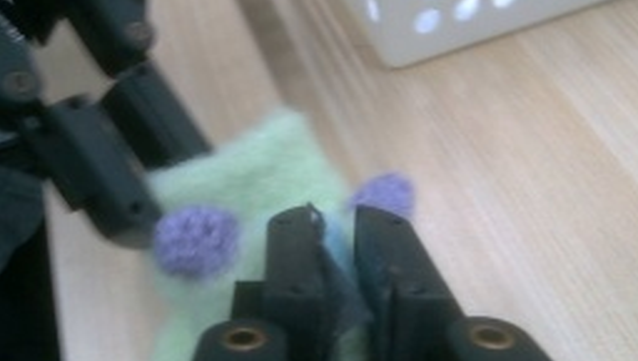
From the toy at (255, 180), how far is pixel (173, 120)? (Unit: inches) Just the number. 1.9
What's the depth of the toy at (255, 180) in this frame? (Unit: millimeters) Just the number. 105
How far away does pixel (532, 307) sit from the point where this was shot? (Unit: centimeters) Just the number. 16.0
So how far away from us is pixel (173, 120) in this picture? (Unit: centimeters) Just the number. 14.4
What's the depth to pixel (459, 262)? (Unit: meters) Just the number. 0.170
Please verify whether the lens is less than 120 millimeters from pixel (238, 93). No
